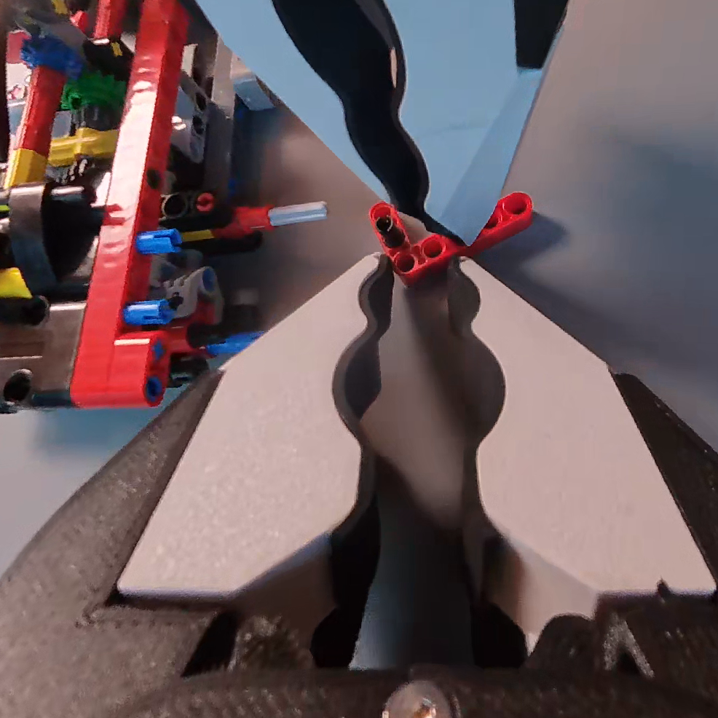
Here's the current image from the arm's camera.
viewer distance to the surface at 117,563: 0.072 m.
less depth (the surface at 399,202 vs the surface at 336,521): The surface at 336,521.
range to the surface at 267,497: 0.077 m.
